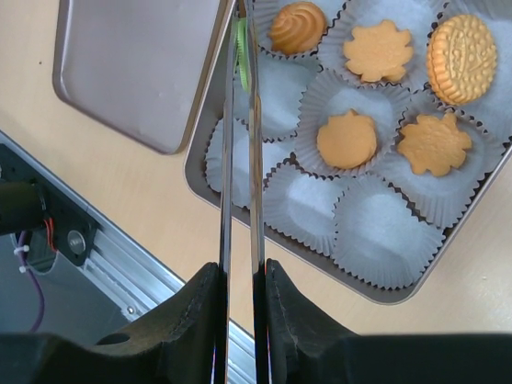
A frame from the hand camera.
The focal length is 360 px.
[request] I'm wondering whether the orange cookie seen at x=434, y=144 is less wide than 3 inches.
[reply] Yes.
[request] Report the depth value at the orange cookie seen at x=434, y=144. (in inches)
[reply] 8.9 inches.
